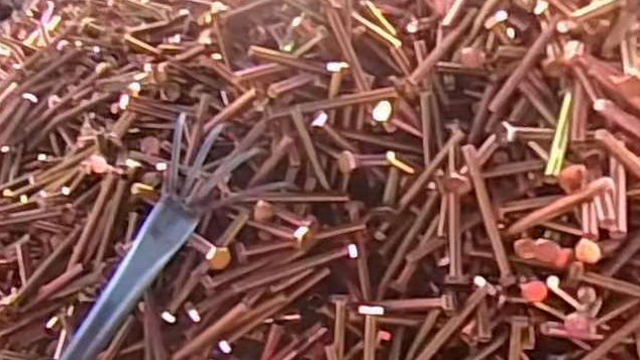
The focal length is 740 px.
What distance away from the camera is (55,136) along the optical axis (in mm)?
839

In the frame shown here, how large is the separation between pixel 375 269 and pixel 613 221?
0.570ft

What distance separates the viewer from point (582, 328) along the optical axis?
1.796 feet

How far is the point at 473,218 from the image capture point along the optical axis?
59.7 cm

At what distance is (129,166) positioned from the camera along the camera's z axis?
2.067 feet

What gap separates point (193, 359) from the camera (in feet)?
1.854

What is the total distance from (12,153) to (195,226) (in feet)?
1.167

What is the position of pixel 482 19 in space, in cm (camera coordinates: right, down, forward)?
(12.6, -12.9, 66.2)

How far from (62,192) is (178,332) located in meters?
0.230

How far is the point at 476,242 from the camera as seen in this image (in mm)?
599

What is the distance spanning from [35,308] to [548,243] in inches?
16.51

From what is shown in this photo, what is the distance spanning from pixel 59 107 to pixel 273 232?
0.388 m

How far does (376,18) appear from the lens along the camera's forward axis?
0.702 metres

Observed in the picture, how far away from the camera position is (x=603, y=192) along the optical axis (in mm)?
537

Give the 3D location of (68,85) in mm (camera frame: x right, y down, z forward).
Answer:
(-305, -117, 874)

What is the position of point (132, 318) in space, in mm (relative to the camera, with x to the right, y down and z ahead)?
(-154, 114, 594)

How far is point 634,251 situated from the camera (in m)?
0.576
